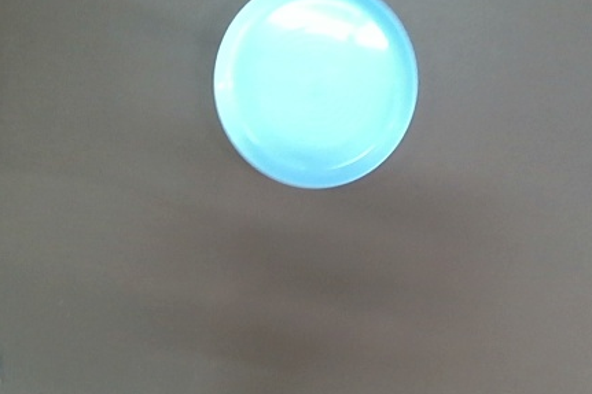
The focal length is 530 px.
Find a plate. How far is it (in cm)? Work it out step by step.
Pixel: (316, 72)
Edge pixels: (214, 81), (416, 81)
Span in pixels = 416 - 214 = 202 px
Physical span ≈ 18.6 cm
Depth = focal length × physical span / span in pixels = 530 × 18.6 / 202 = 48.8 cm
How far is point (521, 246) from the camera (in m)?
0.557
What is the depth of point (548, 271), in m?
0.568
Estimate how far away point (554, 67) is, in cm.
49.7
